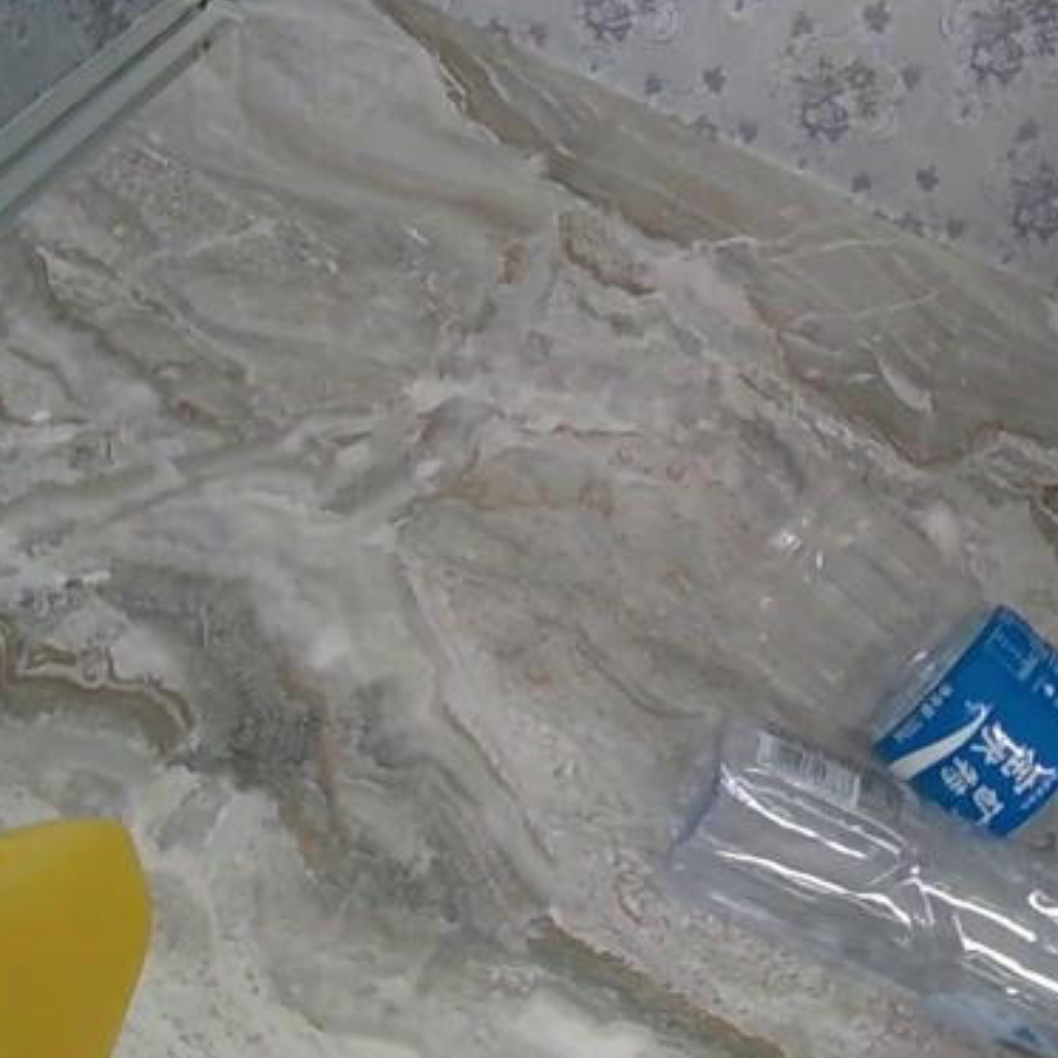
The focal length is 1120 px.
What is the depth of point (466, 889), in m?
0.318
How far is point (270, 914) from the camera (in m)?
0.300
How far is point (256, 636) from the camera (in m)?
0.341
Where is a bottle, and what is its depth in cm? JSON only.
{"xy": [809, 846], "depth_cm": 30.9}
